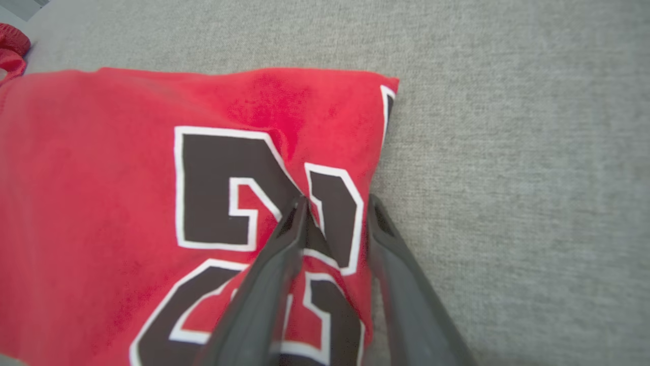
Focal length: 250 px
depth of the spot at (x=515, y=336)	7 centimeters
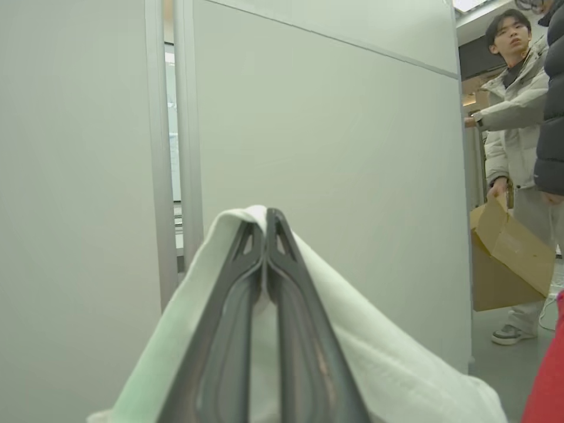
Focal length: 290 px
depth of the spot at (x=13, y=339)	37 centimeters
